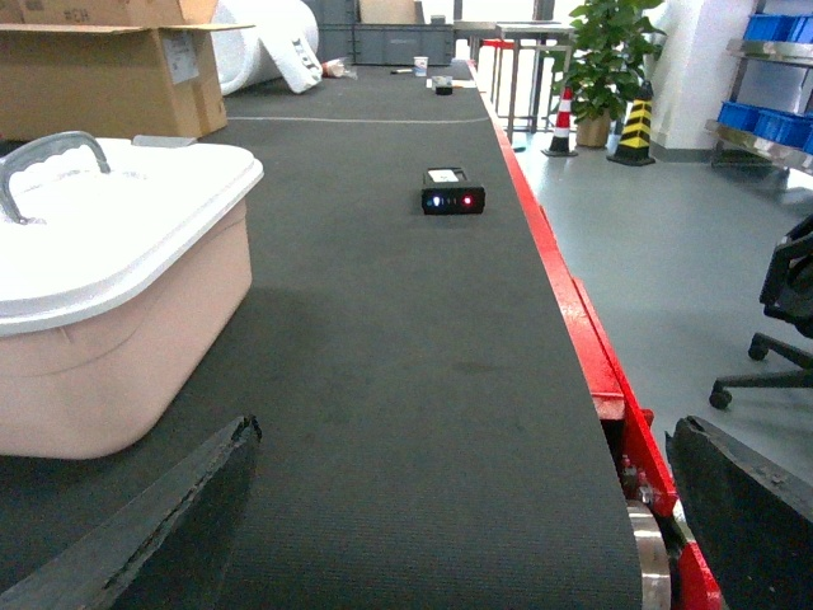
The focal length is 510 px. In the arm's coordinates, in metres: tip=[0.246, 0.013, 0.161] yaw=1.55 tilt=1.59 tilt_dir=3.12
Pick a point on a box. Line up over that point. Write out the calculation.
Box: pixel (116, 319)
Spot straight below the gripper: below the picture
Error right in the picture ≈ -0.200 m
Error up in the picture ≈ 0.199 m
Picture right, in the arm's axes = (cos(yaw), sin(yaw)) = (cos(1.55), sin(1.55)) = (0.021, 1.000)
Picture up, in the arm's axes = (-sin(yaw), cos(yaw)) = (-1.000, 0.021)
Move = error right × picture right + error up × picture up = -0.200 × (0.021, 1.000) + 0.199 × (-1.000, 0.021) = (-0.203, -0.196) m
Target = tip + move = (0.246, 0.013) + (-0.203, -0.196) = (0.043, -0.183) m
Distance to move = √((-0.203)² + (-0.196)²) = 0.282 m
Lined up to begin with (within 0.02 m)? 0.282 ≥ 0.02, so no
